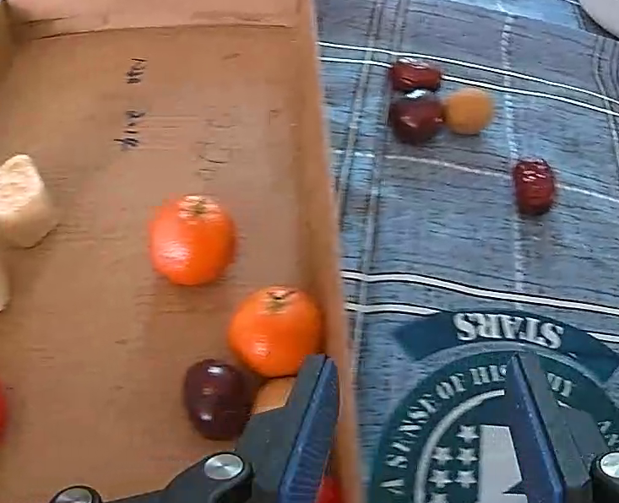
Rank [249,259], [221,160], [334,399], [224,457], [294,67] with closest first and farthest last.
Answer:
[224,457]
[334,399]
[249,259]
[221,160]
[294,67]

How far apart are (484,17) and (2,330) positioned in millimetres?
328

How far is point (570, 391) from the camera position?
19.4 cm

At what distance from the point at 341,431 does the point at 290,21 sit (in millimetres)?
243

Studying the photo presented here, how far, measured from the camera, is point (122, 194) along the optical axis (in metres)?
0.234

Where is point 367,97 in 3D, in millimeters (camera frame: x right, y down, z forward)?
(30, -85, 276)

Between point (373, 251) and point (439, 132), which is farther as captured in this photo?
point (439, 132)

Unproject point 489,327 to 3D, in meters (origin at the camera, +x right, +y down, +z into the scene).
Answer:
(0.075, 0.033, 0.210)

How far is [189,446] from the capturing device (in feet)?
0.593

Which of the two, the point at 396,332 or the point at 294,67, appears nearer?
the point at 396,332

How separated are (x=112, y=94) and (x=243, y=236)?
0.121 meters

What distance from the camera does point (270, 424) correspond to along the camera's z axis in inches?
3.76

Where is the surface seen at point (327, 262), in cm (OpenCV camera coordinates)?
(0.7, 0.4, 19.5)

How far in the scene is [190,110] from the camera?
26.2 centimetres

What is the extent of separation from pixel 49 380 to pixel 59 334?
0.020 metres

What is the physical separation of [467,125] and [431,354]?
0.402 feet

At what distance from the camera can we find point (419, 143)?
0.257 m

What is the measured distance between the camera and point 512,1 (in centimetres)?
34.0

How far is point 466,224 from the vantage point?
236 millimetres

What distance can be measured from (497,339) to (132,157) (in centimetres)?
19.1

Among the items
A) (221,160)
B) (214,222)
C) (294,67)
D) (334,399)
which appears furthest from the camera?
(294,67)

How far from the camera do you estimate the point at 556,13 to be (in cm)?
33.6

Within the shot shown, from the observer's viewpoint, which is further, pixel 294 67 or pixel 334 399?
pixel 294 67
